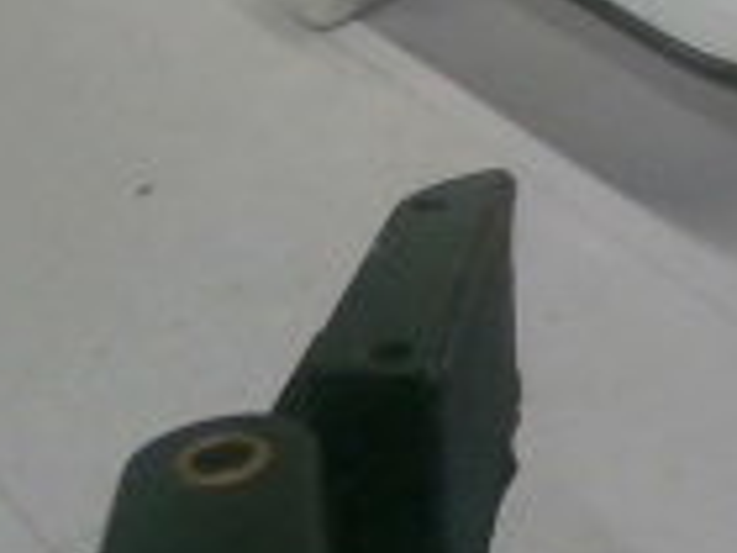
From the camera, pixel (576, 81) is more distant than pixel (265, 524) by 14.8cm.
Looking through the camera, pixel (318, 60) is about 22.8cm away.
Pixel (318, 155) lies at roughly 21.1cm from the camera.
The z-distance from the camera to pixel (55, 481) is 17.6cm.
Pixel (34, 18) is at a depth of 24.8cm.
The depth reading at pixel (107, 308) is 19.6cm.
